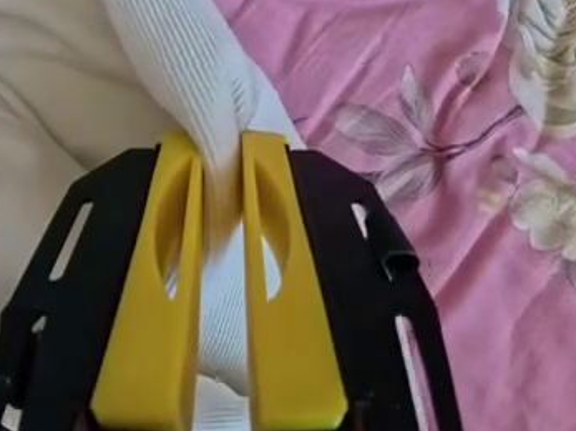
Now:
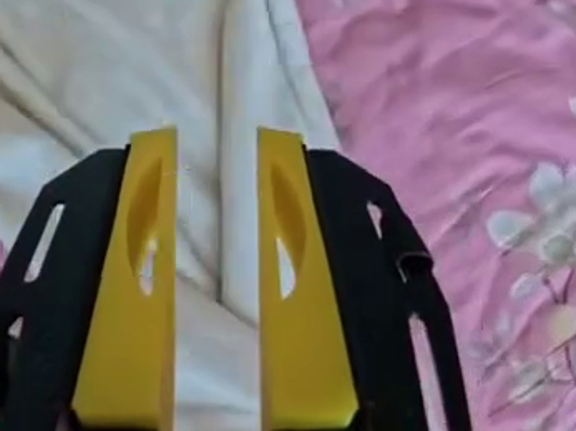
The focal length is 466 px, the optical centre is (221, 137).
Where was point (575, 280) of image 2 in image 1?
out of view
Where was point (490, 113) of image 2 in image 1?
out of view
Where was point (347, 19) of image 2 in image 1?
out of view
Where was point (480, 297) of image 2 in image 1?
out of view
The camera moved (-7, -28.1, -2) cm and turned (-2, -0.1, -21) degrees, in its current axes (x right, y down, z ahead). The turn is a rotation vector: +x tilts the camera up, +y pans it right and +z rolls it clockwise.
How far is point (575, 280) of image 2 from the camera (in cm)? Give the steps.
Same point in image 1: out of view, so can't triangulate
Depth ~ 27.7 cm
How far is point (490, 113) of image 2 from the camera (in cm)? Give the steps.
Same point in image 1: out of view, so can't triangulate
Depth ~ 30.6 cm
